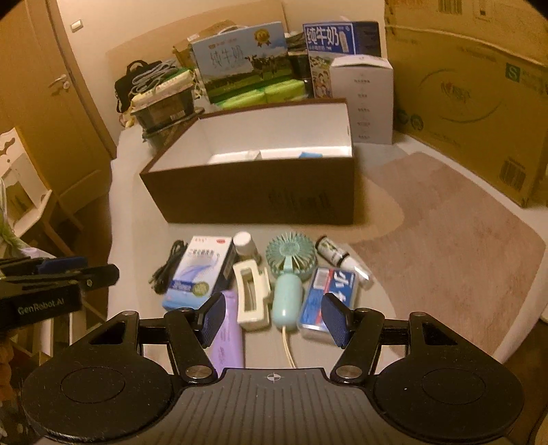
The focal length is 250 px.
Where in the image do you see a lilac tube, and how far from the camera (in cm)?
(227, 338), 27.0 cm

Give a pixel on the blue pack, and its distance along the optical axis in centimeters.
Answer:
[313,303], 26.9 centimeters

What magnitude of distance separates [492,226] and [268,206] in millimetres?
375

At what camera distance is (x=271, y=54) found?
24.15 inches

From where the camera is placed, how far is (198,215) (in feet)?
1.393

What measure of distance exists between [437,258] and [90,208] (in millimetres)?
2091

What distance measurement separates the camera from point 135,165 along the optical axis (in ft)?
2.314

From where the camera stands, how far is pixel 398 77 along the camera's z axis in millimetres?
452

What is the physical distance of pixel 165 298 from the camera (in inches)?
11.67

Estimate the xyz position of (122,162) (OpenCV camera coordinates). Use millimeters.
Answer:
(-534, -262, 768)

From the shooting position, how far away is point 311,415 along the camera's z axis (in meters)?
0.043

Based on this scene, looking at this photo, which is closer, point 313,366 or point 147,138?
point 313,366

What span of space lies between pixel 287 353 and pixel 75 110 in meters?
1.947

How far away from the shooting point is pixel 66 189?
4.917ft

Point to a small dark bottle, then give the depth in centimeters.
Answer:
(330,251), 32.2 centimeters

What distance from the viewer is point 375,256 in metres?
0.329

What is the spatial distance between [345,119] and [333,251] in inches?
12.13

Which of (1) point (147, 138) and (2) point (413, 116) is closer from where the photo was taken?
(2) point (413, 116)

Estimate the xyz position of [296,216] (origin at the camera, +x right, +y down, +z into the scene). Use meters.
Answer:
(0.034, -0.031, 0.382)

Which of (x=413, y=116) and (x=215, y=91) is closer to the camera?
(x=413, y=116)
